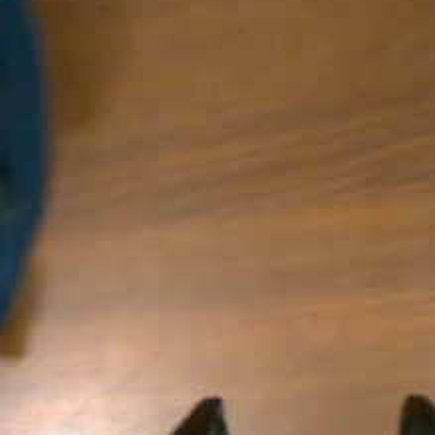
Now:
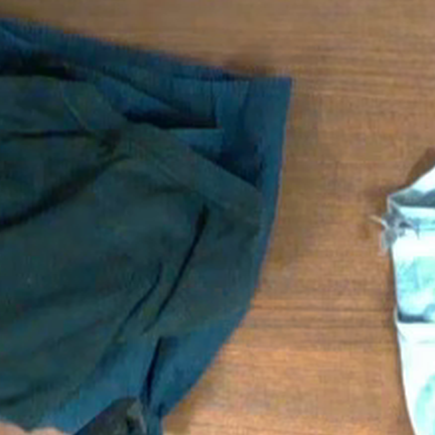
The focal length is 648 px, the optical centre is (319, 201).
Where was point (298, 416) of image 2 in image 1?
[147, 312]
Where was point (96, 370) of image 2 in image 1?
out of view
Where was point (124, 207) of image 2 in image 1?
out of view
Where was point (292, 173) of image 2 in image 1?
out of view
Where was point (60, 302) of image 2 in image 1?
out of view
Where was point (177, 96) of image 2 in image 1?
out of view
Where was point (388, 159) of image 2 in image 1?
out of view
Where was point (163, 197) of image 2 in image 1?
out of view
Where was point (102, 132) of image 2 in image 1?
out of view
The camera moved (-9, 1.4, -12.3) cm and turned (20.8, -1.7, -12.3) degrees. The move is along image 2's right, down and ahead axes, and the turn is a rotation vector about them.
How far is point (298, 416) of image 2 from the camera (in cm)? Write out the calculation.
Match in image 1: (147, 312)
Lens distortion: small
Corrected for the turn = (147, 312) rotated by (-20.8, 1.7, 12.3) degrees = (97, 533)
Disparity in x = 97 - 298 = -201 px
Pixels from centre = 97 - 319 = -222 px
Depth = (focal length * move right - pixels from centre * move ahead) / disparity = (648 * (-9) - (-222) * (-12.3)) / (-201) = (-5832 - 2730.6) / (-201) = -8562.6 / (-201) = 42.6 cm
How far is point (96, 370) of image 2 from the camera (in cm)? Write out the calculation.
Match in image 1: out of view, so can't triangulate
Depth by eye ~ 37.7 cm
